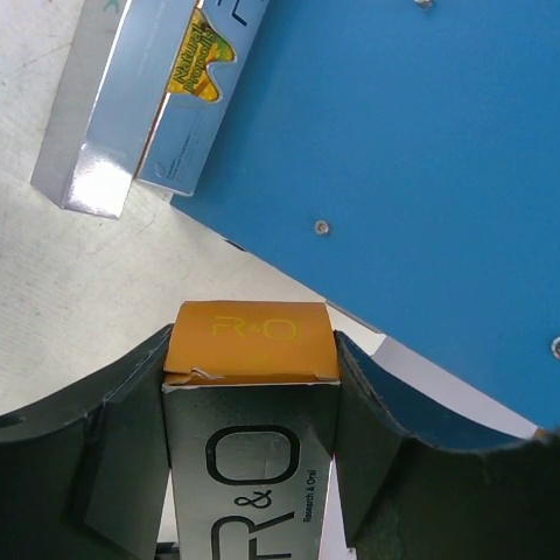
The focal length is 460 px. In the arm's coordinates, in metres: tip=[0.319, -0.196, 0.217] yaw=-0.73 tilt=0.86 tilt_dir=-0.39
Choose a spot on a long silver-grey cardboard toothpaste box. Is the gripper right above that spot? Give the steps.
Long silver-grey cardboard toothpaste box: at (253, 379)
Spot straight below the gripper: (10, 174)
Offset right in the picture ≈ -0.024 m (measured parallel to the ground, though from here the point appears right of the landing spot)
Offset up in the picture ≈ 0.016 m (measured parallel to the ground, though from here the point appears below the landing spot)
Picture right, in the arm's axes = (cos(yaw), sin(yaw)) = (cos(-0.73), sin(-0.73)) = (0.745, -0.667)
Picture up, in the arm's axes = (-sin(yaw), cos(yaw)) = (0.667, 0.745)
Move = offset right * picture right + offset up * picture up = -0.024 * (0.745, -0.667) + 0.016 * (0.667, 0.745) = (-0.007, 0.028) m
Target = tip + move = (0.319, -0.196) + (-0.007, 0.028) = (0.312, -0.168) m
Distance to move = sqrt((-0.007)^2 + 0.028^2) = 0.029 m
Lined up (within 0.02 m)? 0.029 >= 0.02, so no
